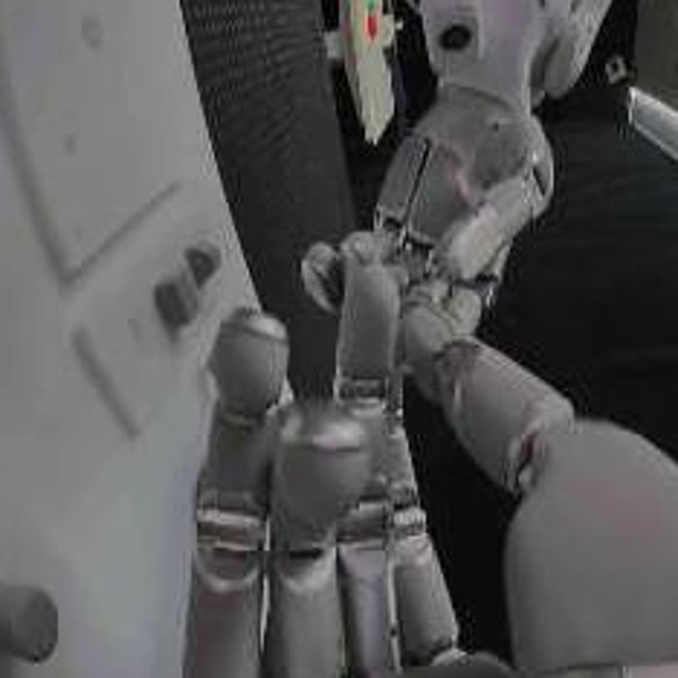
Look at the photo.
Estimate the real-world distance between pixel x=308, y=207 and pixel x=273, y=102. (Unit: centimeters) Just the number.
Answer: 12.3
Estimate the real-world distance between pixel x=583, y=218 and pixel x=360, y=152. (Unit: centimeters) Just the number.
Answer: 153.1
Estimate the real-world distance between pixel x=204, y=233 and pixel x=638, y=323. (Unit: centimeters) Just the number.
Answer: 126.3
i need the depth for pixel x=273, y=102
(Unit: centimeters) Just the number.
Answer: 40.8
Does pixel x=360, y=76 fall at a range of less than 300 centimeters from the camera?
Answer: Yep
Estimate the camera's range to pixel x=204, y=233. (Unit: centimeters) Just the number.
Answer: 27.1
